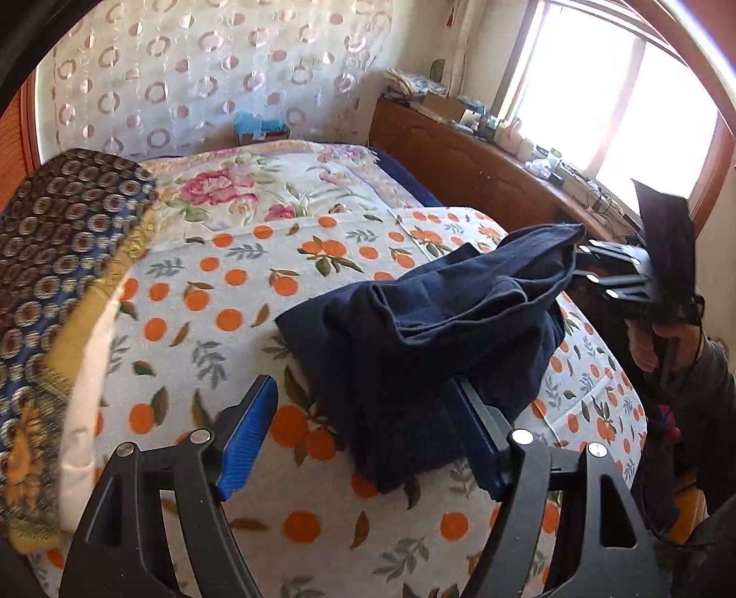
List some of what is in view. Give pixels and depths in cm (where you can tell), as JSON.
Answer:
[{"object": "orange-print blanket", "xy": [207, 330], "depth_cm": 18.3}, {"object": "dark blue garment", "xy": [428, 330]}]

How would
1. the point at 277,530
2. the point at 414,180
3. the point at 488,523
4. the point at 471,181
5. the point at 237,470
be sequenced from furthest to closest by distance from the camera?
the point at 471,181
the point at 414,180
the point at 488,523
the point at 277,530
the point at 237,470

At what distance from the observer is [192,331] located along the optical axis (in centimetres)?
17.9

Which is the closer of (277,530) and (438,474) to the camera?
(277,530)

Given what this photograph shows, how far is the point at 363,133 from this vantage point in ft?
6.067

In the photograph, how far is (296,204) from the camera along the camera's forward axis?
2.595ft

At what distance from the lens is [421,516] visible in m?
0.136

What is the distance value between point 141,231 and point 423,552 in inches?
12.18

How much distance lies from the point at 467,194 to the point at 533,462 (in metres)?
1.586

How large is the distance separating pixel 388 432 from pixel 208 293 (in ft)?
0.556

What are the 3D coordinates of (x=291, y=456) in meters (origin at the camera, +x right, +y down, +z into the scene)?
(-0.040, 0.084, 0.146)

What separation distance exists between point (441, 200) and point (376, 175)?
64.1 cm

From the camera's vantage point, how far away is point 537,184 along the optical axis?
1043 millimetres

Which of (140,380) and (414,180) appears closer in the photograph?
(140,380)

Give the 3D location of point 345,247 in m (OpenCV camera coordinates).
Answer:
(-0.016, -0.061, 0.276)

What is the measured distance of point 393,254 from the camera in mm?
287

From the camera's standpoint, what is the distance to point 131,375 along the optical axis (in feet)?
0.472

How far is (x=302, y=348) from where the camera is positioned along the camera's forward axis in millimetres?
178
